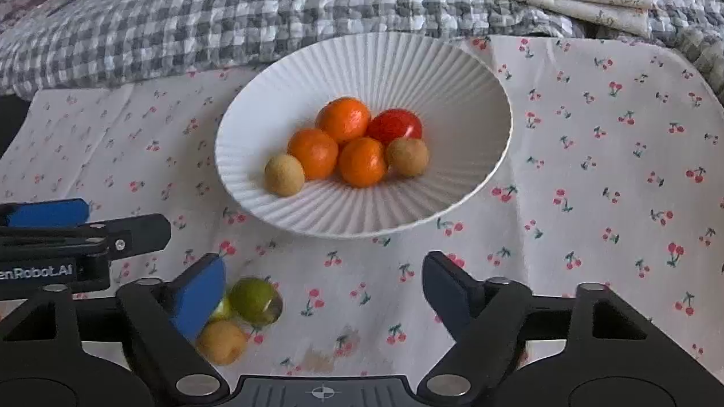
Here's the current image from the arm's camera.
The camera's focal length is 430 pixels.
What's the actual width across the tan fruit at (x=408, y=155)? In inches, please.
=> About 1.1 inches.
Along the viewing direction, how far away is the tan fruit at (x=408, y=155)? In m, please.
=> About 0.271 meters.
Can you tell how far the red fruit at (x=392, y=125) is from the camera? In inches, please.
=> About 11.7 inches.
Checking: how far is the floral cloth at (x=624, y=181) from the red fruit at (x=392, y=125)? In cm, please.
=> About 17.6 centimeters.
